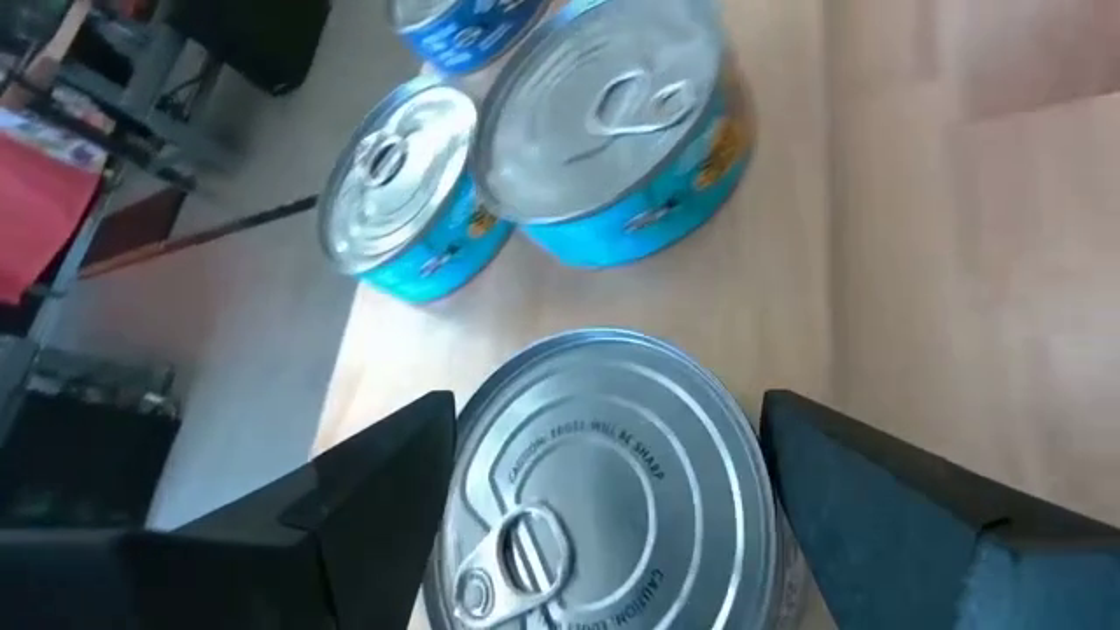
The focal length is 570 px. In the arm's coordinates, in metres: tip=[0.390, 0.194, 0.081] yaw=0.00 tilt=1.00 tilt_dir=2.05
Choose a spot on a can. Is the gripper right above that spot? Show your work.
Can: pixel (410, 233)
Spot straight below the gripper: (765, 493)
Error right in the image ≈ -0.080 m
Error up in the image ≈ 0.082 m
Image right, in the arm's axes = (cos(yaw), sin(yaw)) = (cos(0.00), sin(0.00)) = (1.000, 0.000)
Image up, in the arm's axes = (-sin(yaw), cos(yaw)) = (0.000, 1.000)
Move = error right × image right + error up × image up = -0.080 × (1.000, 0.000) + 0.082 × (0.000, 1.000) = (-0.080, 0.082) m
Goal = tip + move = (0.390, 0.194) + (-0.080, 0.082) = (0.310, 0.276) m
Length of the move = √((-0.080)² + 0.082²) = 0.115 m
Lined up (within 0.02 m)? 0.115 ≥ 0.02, so no
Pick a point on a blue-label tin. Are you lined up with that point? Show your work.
Blue-label tin: pixel (616, 133)
Spot straight below the gripper: (765, 493)
Error right in the image ≈ -0.001 m
Error up in the image ≈ 0.083 m
Image right, in the arm's axes = (cos(yaw), sin(yaw)) = (cos(0.00), sin(0.00)) = (1.000, 0.000)
Image up, in the arm's axes = (-sin(yaw), cos(yaw)) = (0.000, 1.000)
Move = error right × image right + error up × image up = -0.001 × (1.000, 0.000) + 0.083 × (0.000, 1.000) = (-0.001, 0.083) m
Goal = tip + move = (0.390, 0.194) + (-0.001, 0.083) = (0.389, 0.277) m
Length of the move = √((-0.001)² + 0.083²) = 0.083 m
Lined up (within 0.02 m)? 0.083 ≥ 0.02, so no
